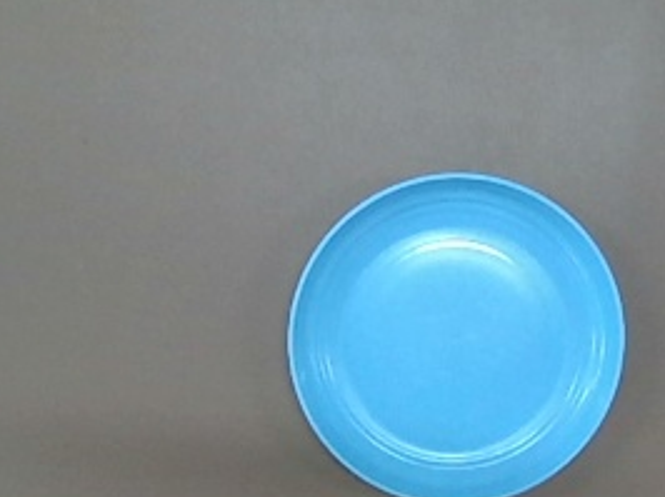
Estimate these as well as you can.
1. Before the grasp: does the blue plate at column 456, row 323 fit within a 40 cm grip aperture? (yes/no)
yes
